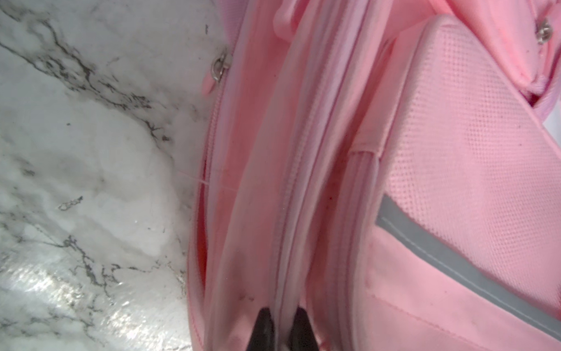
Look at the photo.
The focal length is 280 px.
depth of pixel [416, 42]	97 millimeters.
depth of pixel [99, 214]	138 millimeters.
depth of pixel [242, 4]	155 millimeters.
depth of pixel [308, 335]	80 millimeters.
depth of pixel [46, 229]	129 millimeters.
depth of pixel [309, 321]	86 millimeters.
